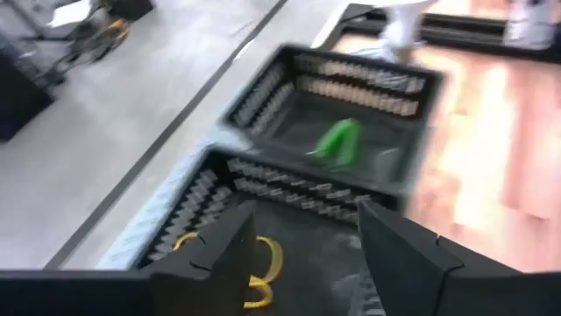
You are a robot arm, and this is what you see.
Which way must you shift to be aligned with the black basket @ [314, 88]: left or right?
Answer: Right.
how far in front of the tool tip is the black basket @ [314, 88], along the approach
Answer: 20.8cm.
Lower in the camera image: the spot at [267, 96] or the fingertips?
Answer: The fingertips.
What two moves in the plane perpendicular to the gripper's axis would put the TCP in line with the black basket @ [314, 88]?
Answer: 2.2cm to the right and 2.6cm up.
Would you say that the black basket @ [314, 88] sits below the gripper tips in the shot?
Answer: No.
